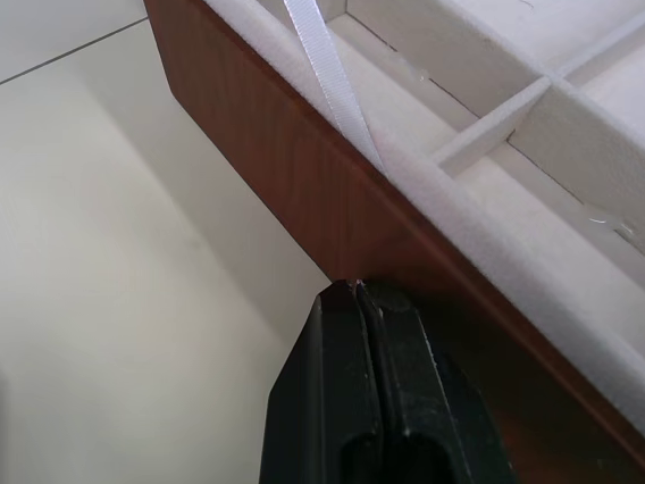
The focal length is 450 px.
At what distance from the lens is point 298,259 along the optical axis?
0.131m

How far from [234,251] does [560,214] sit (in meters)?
0.103

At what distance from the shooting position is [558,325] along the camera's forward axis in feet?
0.219

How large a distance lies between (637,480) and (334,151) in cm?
7.0

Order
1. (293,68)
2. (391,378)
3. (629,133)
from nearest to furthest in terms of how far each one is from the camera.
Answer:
(391,378)
(293,68)
(629,133)

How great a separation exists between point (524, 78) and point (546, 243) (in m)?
0.050

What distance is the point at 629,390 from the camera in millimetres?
63

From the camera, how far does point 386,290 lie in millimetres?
83

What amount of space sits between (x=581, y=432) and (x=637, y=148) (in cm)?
8.8

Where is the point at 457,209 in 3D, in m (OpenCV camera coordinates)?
(0.021, -0.005, 0.072)

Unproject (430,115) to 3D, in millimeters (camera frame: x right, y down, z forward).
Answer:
(38, -44, 158)

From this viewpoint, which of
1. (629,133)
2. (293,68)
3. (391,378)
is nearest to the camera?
(391,378)

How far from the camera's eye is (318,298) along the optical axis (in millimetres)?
80

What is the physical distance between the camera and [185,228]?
13.6 centimetres

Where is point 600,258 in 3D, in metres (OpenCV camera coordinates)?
(0.085, 0.005, 0.137)

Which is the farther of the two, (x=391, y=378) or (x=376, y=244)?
(x=376, y=244)

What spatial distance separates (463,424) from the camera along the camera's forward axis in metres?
0.058

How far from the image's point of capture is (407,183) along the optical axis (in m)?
0.076

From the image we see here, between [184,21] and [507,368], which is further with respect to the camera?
[184,21]

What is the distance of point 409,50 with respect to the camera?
165 mm

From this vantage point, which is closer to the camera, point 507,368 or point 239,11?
point 507,368

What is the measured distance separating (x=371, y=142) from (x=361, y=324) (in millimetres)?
32
